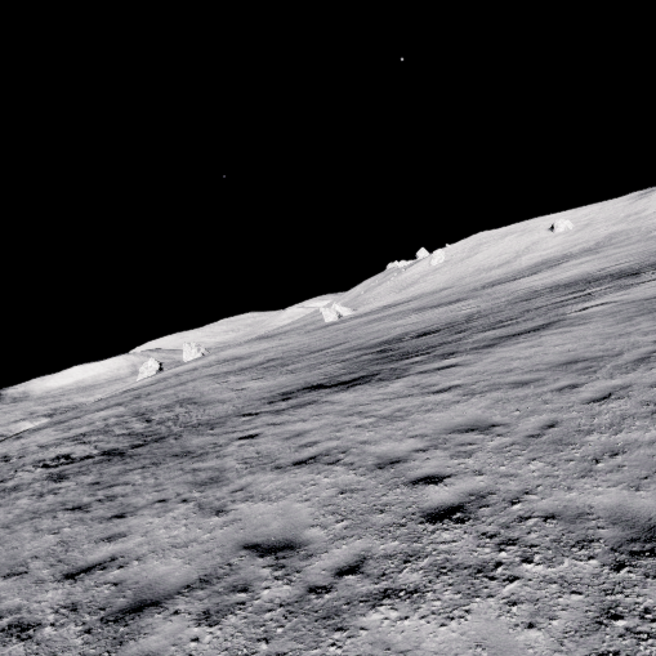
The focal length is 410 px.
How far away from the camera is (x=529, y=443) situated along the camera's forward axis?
6.18 m

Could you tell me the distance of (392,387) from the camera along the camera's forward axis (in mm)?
12971

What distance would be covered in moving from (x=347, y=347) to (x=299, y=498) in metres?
23.5

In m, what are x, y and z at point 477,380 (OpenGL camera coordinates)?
(3.99, -1.42, -10.65)

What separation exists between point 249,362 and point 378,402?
108 feet

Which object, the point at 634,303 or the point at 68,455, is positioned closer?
the point at 634,303

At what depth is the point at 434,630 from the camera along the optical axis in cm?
338

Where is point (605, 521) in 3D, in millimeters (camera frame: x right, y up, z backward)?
(2839, -1985, -3977)

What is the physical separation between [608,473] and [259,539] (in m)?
4.72

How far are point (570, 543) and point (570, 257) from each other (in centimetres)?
5434

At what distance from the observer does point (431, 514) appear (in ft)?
16.8

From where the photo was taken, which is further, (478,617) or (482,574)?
(482,574)

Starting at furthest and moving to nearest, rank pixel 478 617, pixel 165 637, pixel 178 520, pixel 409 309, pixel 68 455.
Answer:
1. pixel 409 309
2. pixel 68 455
3. pixel 178 520
4. pixel 165 637
5. pixel 478 617

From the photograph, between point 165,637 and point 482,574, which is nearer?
point 482,574

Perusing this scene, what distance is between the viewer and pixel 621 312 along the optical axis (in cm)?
1348

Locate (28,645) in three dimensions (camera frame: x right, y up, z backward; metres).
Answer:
(-3.55, -3.80, -5.10)

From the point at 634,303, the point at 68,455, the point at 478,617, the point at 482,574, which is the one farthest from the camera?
the point at 68,455

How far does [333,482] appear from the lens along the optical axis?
7081 millimetres

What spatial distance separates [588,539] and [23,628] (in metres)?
6.91

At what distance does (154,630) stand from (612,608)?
15.0 feet

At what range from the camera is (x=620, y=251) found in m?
38.9

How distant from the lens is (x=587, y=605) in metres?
3.12

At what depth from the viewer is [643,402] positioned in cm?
632
